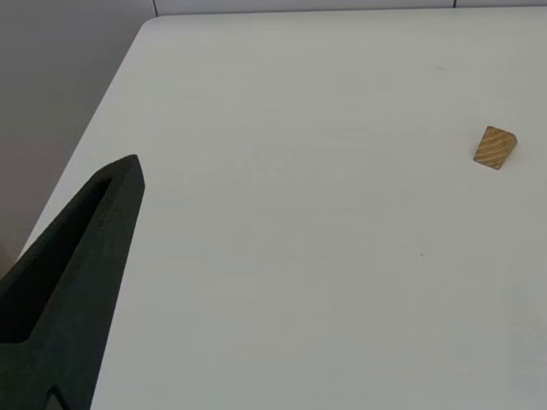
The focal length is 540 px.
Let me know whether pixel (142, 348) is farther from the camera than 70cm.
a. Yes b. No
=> b. No
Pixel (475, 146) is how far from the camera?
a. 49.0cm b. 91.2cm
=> a. 49.0cm
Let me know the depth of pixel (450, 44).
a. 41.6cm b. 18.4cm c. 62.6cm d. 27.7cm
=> c. 62.6cm
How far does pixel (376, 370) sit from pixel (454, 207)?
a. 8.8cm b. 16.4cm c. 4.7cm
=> b. 16.4cm
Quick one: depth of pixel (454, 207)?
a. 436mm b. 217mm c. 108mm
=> a. 436mm
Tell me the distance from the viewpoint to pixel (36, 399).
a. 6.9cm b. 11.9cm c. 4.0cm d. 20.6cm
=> a. 6.9cm
